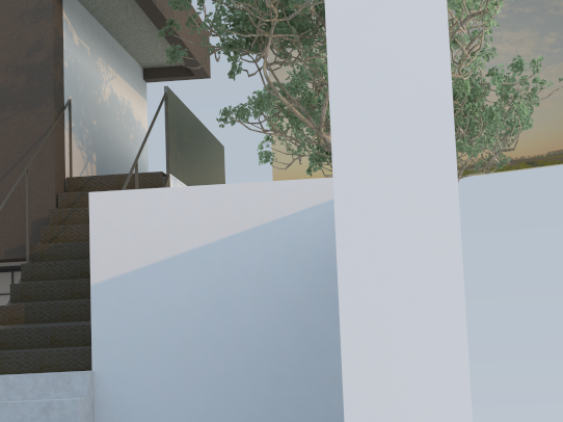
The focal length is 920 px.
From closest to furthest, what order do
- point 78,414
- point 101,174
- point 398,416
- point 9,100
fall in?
1. point 398,416
2. point 78,414
3. point 9,100
4. point 101,174

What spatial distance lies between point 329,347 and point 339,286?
405 cm

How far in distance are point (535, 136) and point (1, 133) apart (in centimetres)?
1333

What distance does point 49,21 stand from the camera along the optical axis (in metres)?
10.6

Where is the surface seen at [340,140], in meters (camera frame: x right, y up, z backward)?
(0.23, 0.27, -3.62)

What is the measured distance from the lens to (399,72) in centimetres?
363

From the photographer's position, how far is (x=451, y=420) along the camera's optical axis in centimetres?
339

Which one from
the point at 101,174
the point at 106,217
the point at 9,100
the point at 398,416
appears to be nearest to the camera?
the point at 398,416

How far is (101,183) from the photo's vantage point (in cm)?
1052

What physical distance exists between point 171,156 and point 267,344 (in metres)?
3.84

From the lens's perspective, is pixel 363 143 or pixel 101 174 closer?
pixel 363 143

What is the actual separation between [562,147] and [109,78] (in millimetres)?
11452

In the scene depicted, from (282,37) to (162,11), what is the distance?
7.83 ft

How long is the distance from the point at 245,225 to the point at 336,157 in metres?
4.19

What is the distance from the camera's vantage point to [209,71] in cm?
1404

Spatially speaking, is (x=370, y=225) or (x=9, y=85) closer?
(x=370, y=225)

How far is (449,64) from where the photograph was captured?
3602 millimetres

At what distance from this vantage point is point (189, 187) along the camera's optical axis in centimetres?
787

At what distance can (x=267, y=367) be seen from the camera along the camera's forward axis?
755 cm

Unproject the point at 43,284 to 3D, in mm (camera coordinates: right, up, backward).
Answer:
(-2260, -703, -8902)

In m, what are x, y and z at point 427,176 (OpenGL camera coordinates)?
(0.57, 0.14, -3.55)

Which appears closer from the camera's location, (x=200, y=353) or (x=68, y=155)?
(x=200, y=353)

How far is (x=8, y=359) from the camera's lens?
317 inches
